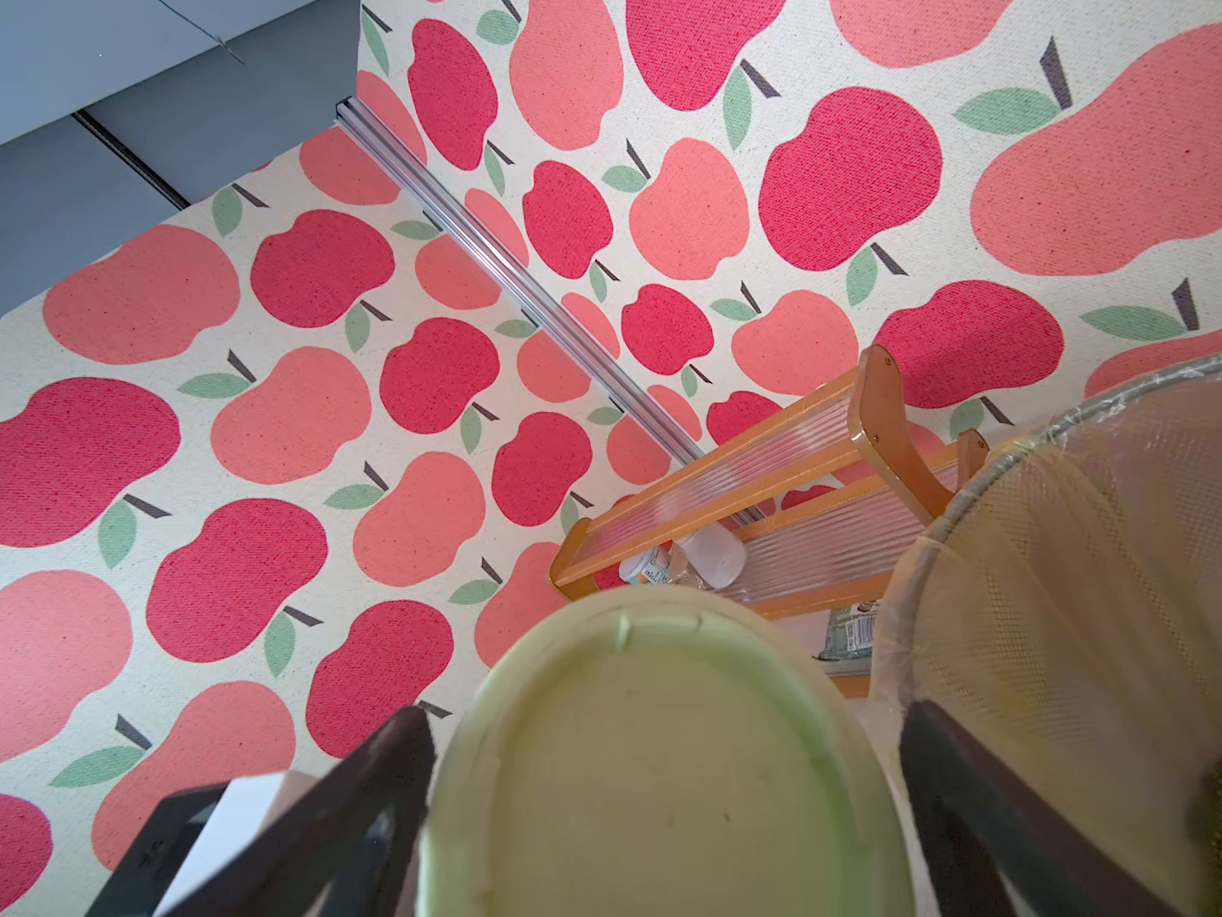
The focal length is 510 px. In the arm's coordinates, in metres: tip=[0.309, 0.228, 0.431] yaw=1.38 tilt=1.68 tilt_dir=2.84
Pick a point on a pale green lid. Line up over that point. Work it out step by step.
Pale green lid: at (661, 778)
Where the gripper would land: (662, 735)
Error right in the picture ≈ -0.003 m
Error up in the picture ≈ -0.006 m
Picture right, in the arm's axes = (cos(yaw), sin(yaw)) = (cos(1.38), sin(1.38)) = (0.190, 0.982)
Picture up, in the arm's axes = (-sin(yaw), cos(yaw)) = (-0.982, 0.190)
Move = error right * picture right + error up * picture up = -0.003 * (0.190, 0.982) + (-0.006) * (-0.982, 0.190) = (0.005, -0.004) m
New position = tip + move = (0.309, 0.228) + (0.005, -0.004) = (0.314, 0.224) m
Distance to move = sqrt(0.005^2 + (-0.004)^2) = 0.006 m
Lined up before moving (within 0.02 m)? 0.006 < 0.02, so yes
